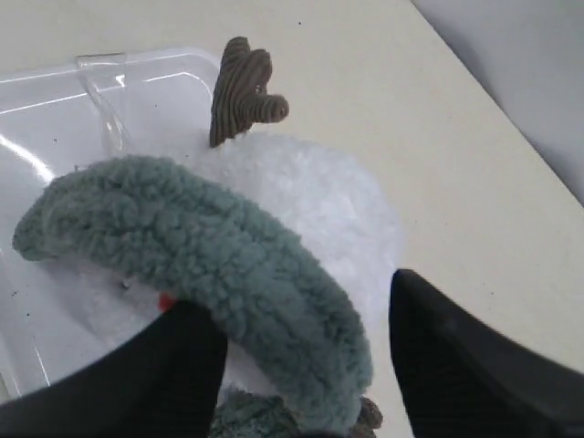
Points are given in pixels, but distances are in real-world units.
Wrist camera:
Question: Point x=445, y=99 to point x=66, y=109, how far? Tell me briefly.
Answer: My estimate is 35.0 cm.

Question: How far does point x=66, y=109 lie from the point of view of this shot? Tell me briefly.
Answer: 30.6 cm from the camera.

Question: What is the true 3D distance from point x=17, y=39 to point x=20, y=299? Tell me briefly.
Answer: Just about 16.8 cm.

